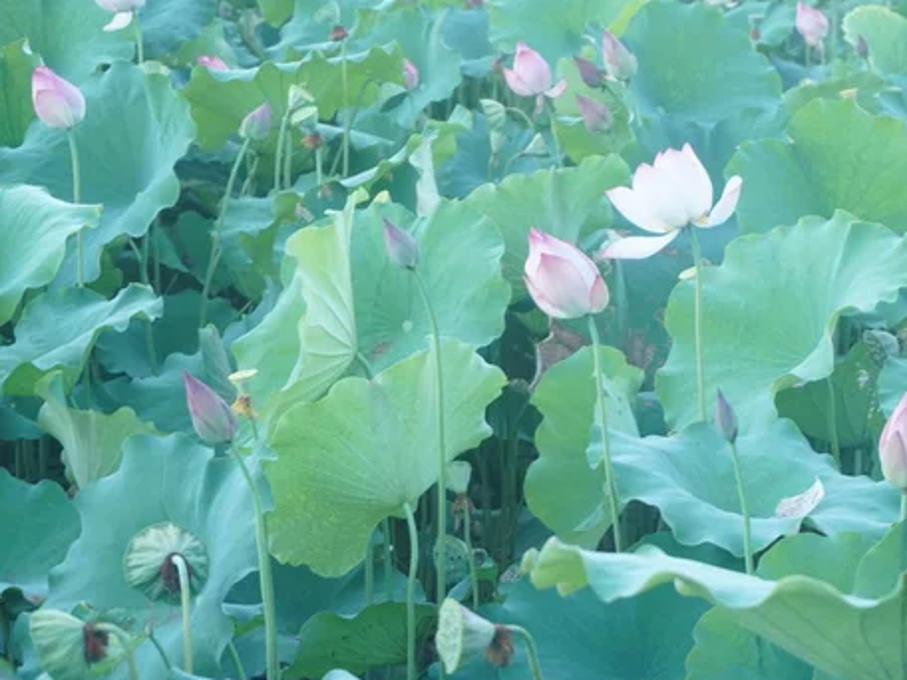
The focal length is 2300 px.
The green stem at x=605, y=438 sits 105.6 inches from the camera.
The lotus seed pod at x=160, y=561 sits 98.6 inches from the camera.
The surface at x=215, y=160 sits 155.1 inches from the camera.
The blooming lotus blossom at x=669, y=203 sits 111.6 inches from the camera.
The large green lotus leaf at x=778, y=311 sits 120.6 inches from the camera.
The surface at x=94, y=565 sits 106.1 inches from the camera.
